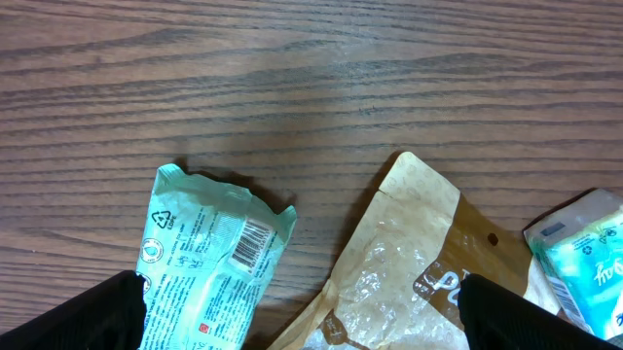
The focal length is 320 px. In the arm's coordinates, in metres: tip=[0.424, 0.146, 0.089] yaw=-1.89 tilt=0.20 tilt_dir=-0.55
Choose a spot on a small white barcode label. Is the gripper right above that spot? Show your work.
Small white barcode label: at (258, 231)
Going straight down, the gripper lands at: (302, 196)
Gap right in the image ≈ -0.023 m
Gap up in the image ≈ -0.013 m
Image right, in the arm's axes = (cos(yaw), sin(yaw)) = (cos(-1.89), sin(-1.89)) = (-0.314, -0.949)
Image up, in the arm's axes = (-sin(yaw), cos(yaw)) = (0.949, -0.314)
Move = gap right * image right + gap up * image up = -0.023 * (-0.314, -0.949) + (-0.013) * (0.949, -0.314) = (-0.005, 0.026) m
Goal = tip + move = (0.424, 0.146) + (-0.005, 0.026) = (0.419, 0.172) m
Length of the move = sqrt((-0.005)^2 + 0.026^2) = 0.026 m
Lined up (within 0.02 m)? 0.026 >= 0.02, so no
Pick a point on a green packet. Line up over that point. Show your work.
Green packet: at (215, 236)
Going straight down, the gripper lands at: (302, 196)
Gap right in the image ≈ -0.046 m
Gap up in the image ≈ -0.014 m
Image right, in the arm's axes = (cos(yaw), sin(yaw)) = (cos(-1.89), sin(-1.89)) = (-0.314, -0.949)
Image up, in the arm's axes = (-sin(yaw), cos(yaw)) = (0.949, -0.314)
Move = gap right * image right + gap up * image up = -0.046 * (-0.314, -0.949) + (-0.014) * (0.949, -0.314) = (0.001, 0.048) m
Goal = tip + move = (0.424, 0.146) + (0.001, 0.048) = (0.425, 0.194) m
Length of the move = sqrt(0.001^2 + 0.048^2) = 0.048 m
Lined up before moving (within 0.02 m)? 0.048 >= 0.02, so no
